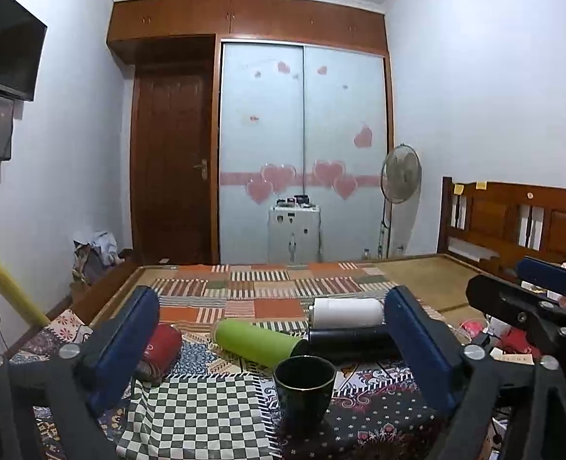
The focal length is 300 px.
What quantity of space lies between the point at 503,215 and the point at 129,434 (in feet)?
5.57

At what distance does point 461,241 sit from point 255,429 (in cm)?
176.7

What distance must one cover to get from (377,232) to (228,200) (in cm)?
132.0

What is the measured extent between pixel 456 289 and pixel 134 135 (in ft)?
9.77

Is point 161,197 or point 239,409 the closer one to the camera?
point 239,409

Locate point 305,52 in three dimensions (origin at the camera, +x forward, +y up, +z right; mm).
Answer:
(2225, 1494, 199)

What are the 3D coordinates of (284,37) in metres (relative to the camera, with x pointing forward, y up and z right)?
(2.147, 1.594, 0.024)

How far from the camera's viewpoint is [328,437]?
30.2 centimetres

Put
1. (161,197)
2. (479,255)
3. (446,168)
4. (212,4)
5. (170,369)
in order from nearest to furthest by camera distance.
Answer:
(170,369)
(479,255)
(446,168)
(212,4)
(161,197)

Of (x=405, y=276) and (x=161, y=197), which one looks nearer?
(x=405, y=276)

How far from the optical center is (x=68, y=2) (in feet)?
3.67

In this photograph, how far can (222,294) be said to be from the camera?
1236 mm

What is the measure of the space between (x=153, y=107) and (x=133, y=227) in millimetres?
1238

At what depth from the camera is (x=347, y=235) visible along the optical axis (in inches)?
100.61

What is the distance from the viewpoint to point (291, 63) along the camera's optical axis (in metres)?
2.23

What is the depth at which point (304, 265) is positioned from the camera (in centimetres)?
165.5

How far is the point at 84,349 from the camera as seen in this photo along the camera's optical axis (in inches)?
2.89

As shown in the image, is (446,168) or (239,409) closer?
(239,409)

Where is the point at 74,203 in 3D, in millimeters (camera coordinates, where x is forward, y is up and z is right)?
(1745, 161, -1460)

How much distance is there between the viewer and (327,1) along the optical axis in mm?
2115

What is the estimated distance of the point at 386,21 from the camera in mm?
2213

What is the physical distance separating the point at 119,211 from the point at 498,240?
3.09m

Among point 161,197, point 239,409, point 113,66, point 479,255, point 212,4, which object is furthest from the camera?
point 161,197
